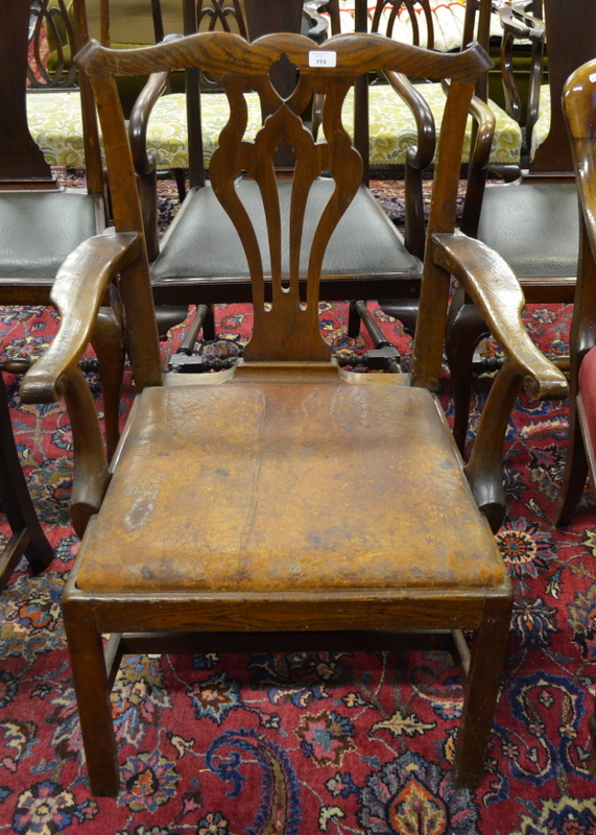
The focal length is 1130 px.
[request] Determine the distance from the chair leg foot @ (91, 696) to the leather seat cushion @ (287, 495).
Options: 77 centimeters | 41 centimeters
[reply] 41 centimeters
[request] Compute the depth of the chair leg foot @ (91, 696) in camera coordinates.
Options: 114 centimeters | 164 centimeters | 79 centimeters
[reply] 164 centimeters
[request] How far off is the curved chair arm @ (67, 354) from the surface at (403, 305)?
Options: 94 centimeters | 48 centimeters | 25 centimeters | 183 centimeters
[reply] 94 centimeters
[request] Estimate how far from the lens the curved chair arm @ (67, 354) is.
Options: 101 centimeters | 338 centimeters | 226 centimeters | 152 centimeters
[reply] 152 centimeters
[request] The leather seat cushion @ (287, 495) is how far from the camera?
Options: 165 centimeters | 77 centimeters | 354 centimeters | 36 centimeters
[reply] 165 centimeters
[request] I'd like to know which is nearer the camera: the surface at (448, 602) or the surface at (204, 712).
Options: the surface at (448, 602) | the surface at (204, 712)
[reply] the surface at (448, 602)
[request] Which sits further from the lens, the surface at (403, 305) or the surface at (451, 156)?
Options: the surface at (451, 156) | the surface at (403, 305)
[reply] the surface at (403, 305)
